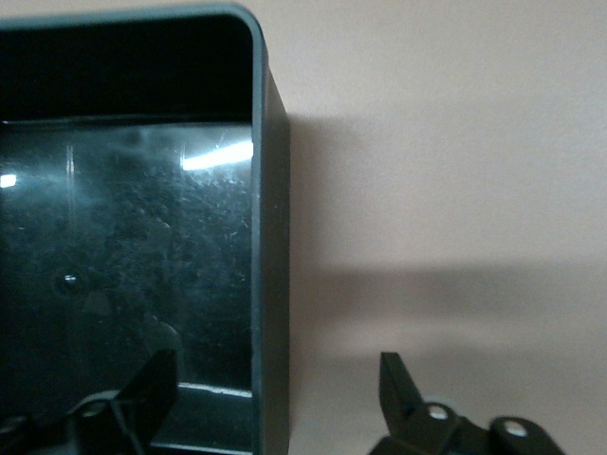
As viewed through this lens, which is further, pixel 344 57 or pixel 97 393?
pixel 97 393

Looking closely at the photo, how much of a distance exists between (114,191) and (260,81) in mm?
167

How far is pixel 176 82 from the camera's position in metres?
0.184

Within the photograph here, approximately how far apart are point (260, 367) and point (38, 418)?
23.0cm

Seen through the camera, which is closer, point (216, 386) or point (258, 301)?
point (258, 301)

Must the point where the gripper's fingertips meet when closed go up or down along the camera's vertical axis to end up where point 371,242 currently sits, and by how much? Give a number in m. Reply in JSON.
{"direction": "up", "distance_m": 0.052}

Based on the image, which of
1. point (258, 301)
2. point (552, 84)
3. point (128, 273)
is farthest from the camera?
point (128, 273)

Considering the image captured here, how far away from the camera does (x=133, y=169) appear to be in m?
0.241

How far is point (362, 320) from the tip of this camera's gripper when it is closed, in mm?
79

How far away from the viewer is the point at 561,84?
210mm

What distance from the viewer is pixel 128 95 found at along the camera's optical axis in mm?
204

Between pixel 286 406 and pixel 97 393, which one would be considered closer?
pixel 286 406

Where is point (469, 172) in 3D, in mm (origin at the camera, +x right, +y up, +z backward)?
(97, 34, -218)

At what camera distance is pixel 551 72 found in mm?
210

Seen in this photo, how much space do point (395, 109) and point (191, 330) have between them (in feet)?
0.627

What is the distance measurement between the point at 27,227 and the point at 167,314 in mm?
118

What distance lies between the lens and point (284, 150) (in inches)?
7.68

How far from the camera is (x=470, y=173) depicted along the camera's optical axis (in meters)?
0.218

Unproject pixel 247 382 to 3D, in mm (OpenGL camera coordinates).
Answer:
(-38, -99, -236)

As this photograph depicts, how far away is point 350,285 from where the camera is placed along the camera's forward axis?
0.229 metres

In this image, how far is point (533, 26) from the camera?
211 millimetres

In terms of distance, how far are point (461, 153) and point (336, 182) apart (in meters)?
0.077

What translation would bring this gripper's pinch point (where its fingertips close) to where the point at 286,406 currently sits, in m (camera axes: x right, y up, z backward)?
(0.000, -0.044, -0.050)

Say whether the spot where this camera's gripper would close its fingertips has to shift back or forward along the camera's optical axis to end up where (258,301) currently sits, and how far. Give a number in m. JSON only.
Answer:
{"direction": "back", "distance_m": 0.038}

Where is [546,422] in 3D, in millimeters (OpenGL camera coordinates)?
(141, -113, -212)

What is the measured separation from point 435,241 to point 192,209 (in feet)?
0.505

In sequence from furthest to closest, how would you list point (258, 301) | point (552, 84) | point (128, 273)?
point (128, 273) → point (552, 84) → point (258, 301)
